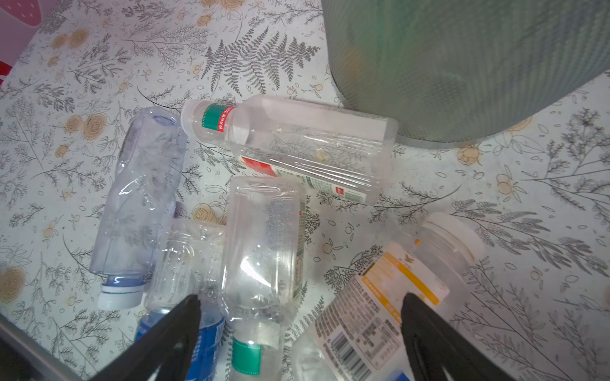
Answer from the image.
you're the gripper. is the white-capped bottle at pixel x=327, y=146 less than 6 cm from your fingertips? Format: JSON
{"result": false}
